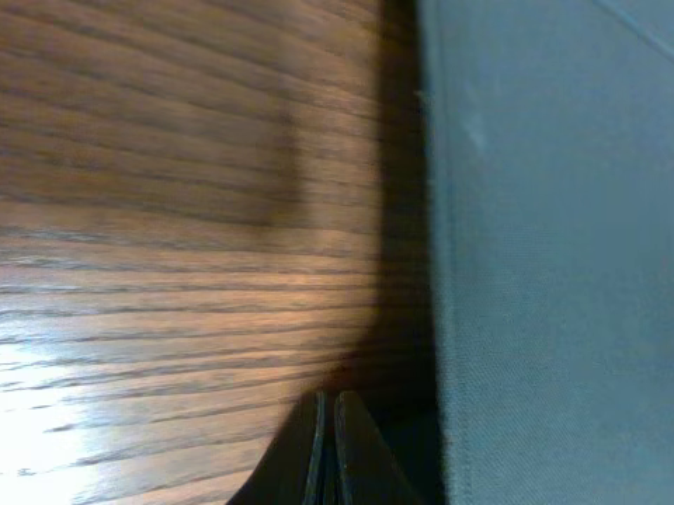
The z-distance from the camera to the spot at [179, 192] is 100 millimeters.
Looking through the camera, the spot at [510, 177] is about 117 millimeters away.
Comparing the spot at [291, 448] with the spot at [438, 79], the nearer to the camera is the spot at [291, 448].
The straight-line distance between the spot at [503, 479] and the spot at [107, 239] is 102 millimeters.
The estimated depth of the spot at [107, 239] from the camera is 95 millimeters.
